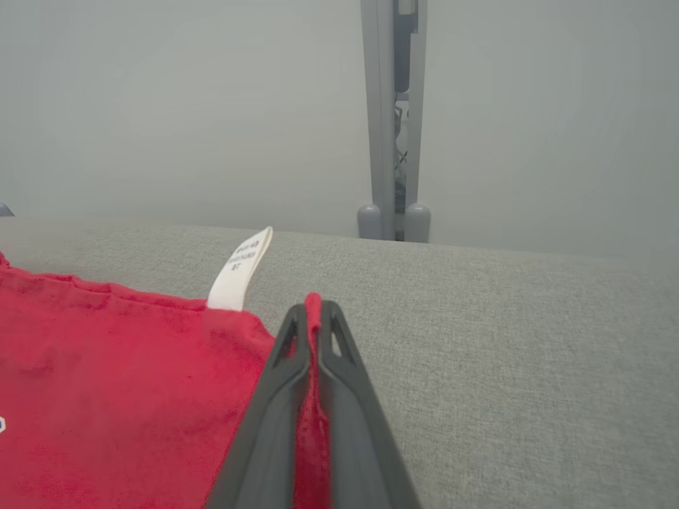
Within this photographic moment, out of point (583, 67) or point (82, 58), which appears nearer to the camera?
point (583, 67)

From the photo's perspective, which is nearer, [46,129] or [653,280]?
[653,280]

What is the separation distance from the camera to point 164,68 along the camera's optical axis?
0.54 metres

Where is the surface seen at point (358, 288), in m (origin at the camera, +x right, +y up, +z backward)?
(0.015, -0.027, -0.274)

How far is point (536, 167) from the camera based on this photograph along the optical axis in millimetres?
477

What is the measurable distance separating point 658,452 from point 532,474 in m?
0.06

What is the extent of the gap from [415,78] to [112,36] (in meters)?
0.47

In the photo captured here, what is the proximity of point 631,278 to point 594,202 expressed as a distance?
0.27 metres

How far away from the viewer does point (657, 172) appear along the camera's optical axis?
435mm

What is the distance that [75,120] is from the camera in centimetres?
63.9

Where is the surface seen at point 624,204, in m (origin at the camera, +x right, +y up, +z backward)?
(0.358, 0.062, -0.466)

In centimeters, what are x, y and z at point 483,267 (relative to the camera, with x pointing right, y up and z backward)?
(11.2, -1.0, -28.4)

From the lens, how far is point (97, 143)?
2.148 feet

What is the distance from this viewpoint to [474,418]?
0.582 ft

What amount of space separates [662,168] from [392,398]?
45.9cm

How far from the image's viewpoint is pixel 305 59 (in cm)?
48.2

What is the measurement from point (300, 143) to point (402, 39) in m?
0.19

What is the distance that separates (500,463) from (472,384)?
0.04 m

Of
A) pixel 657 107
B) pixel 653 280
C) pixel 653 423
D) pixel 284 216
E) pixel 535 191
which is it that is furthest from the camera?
pixel 284 216

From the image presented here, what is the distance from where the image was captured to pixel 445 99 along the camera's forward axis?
469 mm

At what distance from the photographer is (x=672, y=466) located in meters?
0.15

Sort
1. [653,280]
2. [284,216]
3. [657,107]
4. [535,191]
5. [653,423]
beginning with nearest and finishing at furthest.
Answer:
1. [653,423]
2. [653,280]
3. [657,107]
4. [535,191]
5. [284,216]

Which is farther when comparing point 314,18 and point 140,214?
point 140,214
